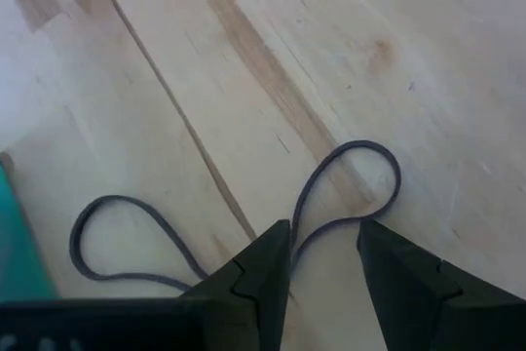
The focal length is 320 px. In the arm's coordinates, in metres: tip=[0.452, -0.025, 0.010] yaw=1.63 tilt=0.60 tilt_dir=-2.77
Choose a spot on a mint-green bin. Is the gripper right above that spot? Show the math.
Mint-green bin: pixel (16, 274)
Where the gripper would land: (328, 233)
Offset right in the picture: about -0.116 m
Offset up in the picture: about -0.015 m
Picture right, in the arm's axes = (cos(yaw), sin(yaw)) = (cos(1.63), sin(1.63)) = (-0.059, 0.998)
Picture up, in the arm's axes = (-sin(yaw), cos(yaw)) = (-0.998, -0.059)
Move = offset right * picture right + offset up * picture up = -0.116 * (-0.059, 0.998) + (-0.015) * (-0.998, -0.059) = (0.022, -0.115) m
Target = tip + move = (0.452, -0.025) + (0.022, -0.115) = (0.474, -0.140) m
Distance to move = sqrt(0.022^2 + (-0.115)^2) = 0.117 m
Lined up (within 0.02 m)? 0.117 >= 0.02, so no
